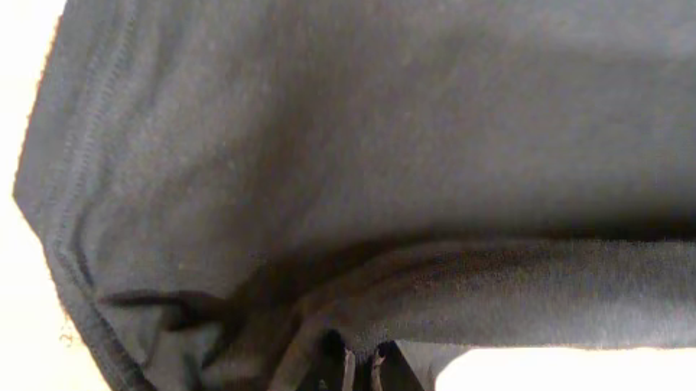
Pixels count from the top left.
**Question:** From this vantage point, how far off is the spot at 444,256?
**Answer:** I'd say 7.4 inches.

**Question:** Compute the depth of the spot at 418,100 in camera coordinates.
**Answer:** 7.1 inches from the camera.

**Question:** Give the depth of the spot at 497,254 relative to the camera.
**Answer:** It's roughly 7.3 inches from the lens.

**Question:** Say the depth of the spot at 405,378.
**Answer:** The depth is 2.8 inches.

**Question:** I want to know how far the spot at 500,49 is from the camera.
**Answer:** Somewhere near 7.0 inches.

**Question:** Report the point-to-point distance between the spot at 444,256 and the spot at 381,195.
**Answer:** About 1.4 inches, straight-line.

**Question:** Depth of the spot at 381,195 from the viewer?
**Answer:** Roughly 7.3 inches.

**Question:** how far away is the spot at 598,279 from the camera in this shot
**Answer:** 7.1 inches from the camera.

